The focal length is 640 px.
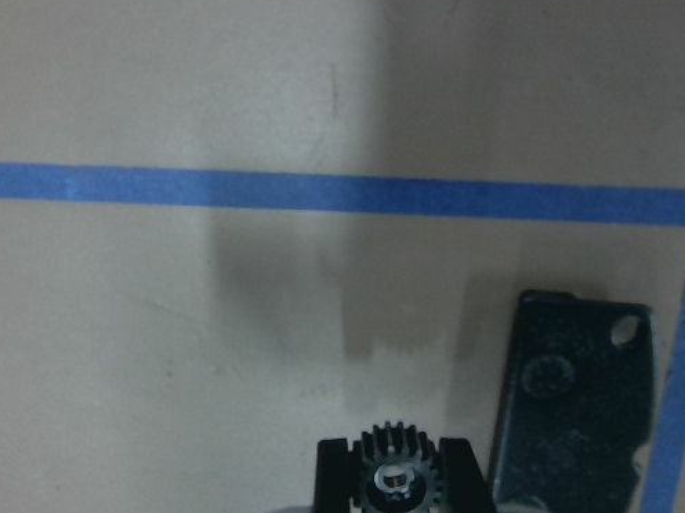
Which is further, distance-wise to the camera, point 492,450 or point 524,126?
point 492,450

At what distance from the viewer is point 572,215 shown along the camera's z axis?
16.9 centimetres

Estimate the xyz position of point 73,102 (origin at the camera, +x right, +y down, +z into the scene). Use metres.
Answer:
(-0.069, -0.040, 0.165)

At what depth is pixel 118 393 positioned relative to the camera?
0.19m

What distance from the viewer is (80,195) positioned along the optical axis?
0.566 ft

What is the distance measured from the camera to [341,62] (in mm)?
159

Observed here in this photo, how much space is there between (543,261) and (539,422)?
4.5 cm

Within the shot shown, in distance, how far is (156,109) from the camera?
0.540 feet

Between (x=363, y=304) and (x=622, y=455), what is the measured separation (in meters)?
0.08

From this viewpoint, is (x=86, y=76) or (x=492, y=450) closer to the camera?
(x=86, y=76)

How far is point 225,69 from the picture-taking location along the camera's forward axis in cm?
16.1

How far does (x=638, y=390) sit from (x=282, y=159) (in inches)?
4.50

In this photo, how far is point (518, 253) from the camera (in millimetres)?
173

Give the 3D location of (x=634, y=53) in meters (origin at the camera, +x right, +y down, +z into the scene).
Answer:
(0.071, -0.050, 0.156)

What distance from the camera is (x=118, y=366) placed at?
189 mm

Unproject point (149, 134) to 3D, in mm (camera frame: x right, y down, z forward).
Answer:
(-50, -32, 167)

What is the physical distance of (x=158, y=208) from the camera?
17.3cm

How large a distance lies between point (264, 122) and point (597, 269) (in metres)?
0.10

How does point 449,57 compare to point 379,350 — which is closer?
point 449,57

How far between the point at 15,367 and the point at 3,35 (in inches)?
3.71

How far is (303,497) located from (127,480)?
5.5 centimetres
